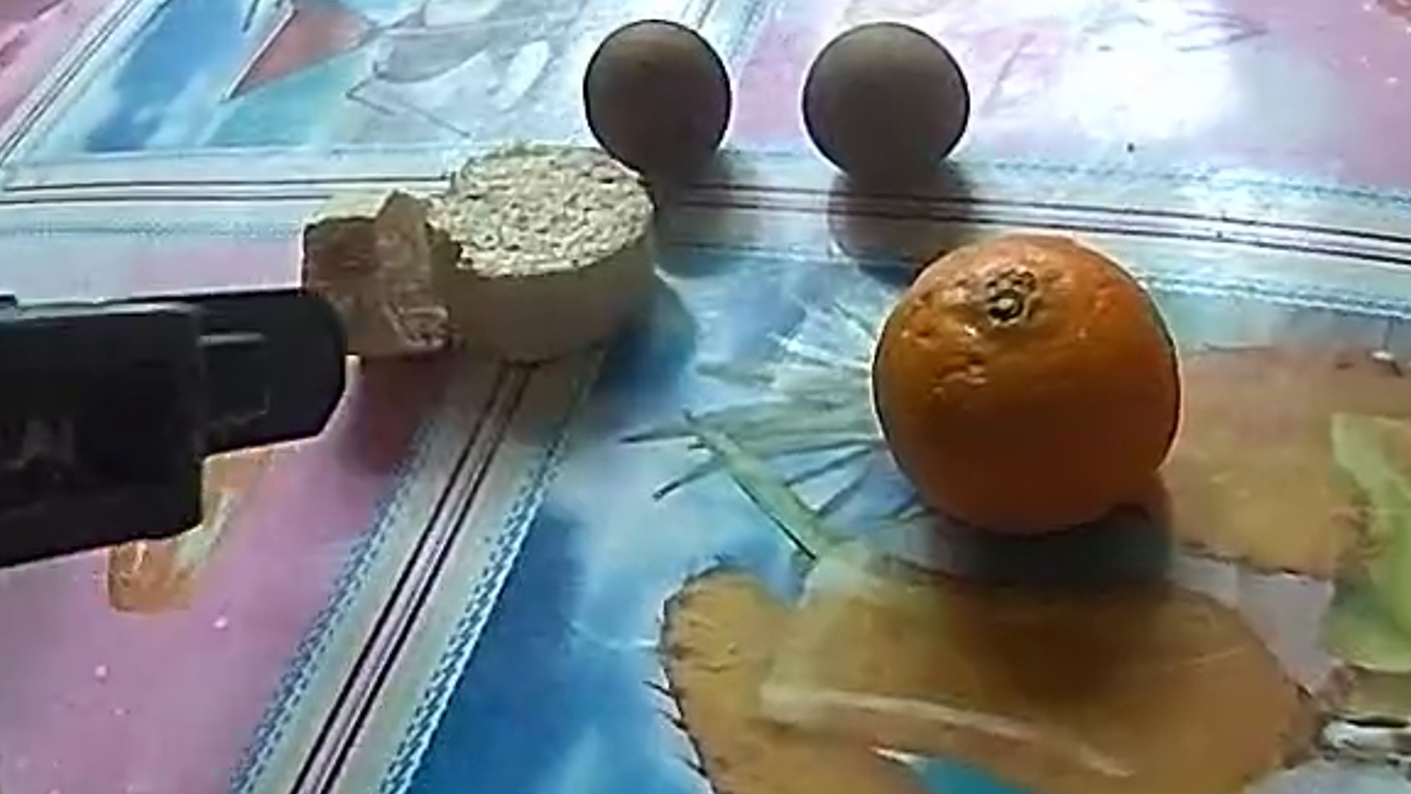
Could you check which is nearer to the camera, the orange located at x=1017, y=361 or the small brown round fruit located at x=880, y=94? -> The orange
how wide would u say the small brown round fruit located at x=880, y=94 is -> 22 mm
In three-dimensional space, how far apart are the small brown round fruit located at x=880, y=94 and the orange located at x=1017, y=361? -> 61 mm
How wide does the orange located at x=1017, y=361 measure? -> 32 mm
